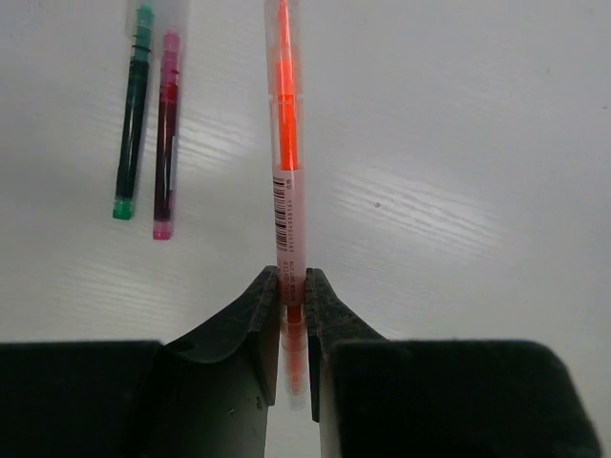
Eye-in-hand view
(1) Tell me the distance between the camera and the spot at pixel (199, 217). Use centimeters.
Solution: 21.9
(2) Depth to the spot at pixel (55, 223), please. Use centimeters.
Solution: 20.7
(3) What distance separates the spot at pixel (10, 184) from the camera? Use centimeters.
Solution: 20.0
